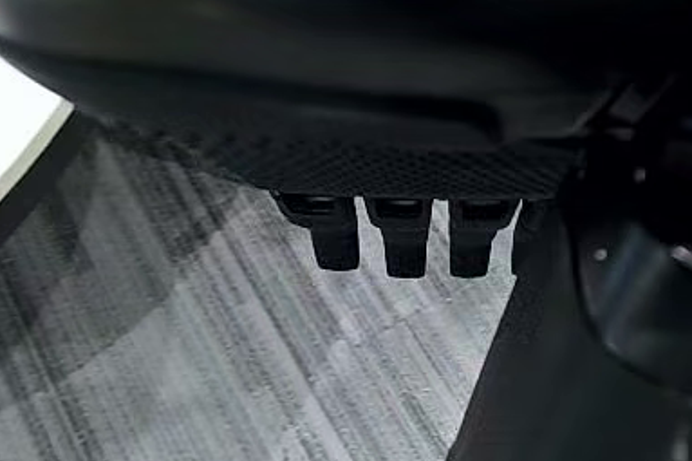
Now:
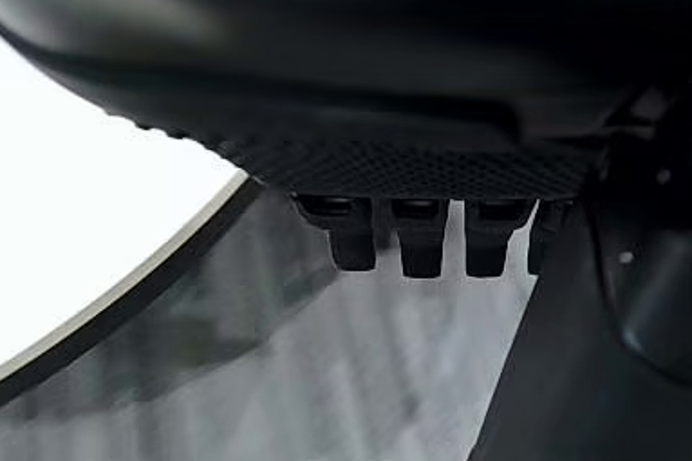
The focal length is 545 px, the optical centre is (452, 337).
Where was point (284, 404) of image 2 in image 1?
[206, 347]
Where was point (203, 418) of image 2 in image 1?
[127, 380]
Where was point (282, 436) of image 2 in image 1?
[213, 377]
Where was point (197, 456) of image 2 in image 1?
[132, 416]
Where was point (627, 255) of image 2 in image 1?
on the gripper
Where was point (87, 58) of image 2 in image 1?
on the gripper
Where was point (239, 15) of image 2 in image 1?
on the gripper
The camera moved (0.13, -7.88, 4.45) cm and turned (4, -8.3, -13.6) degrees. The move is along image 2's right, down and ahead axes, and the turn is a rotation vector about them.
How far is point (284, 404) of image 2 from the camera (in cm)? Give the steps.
Match in image 1: (206, 347)
Lens distortion: small
Without the rotation = (206, 347) rotated by (-4, 8.3, 13.6) degrees = (295, 337)
Parallax in y = 337 - 404 = -67 px
Pixels from centre = 337 - 337 = 0 px
Depth = (focal length * move down - pixels from centre * move ahead) / parallax = (545 * (-7.88) - 0 * 4.45) / (-67) = (-4294.6 - 0) / (-67) = -4294.6 / (-67) = 64.1 cm
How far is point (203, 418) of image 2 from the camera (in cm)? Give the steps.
Match in image 1: (127, 380)
Lens distortion: small
Without the rotation = (127, 380) rotated by (-4, 8.3, 13.6) degrees = (220, 350)
Parallax in y = 350 - 418 = -68 px
Pixels from centre = 350 - 337 = 13 px
Depth = (focal length * move down - pixels from centre * move ahead) / parallax = (545 * (-7.88) - 13 * 4.45) / (-68) = (-4294.6 - 57.85) / (-68) = -4352.45 / (-68) = 64.0 cm
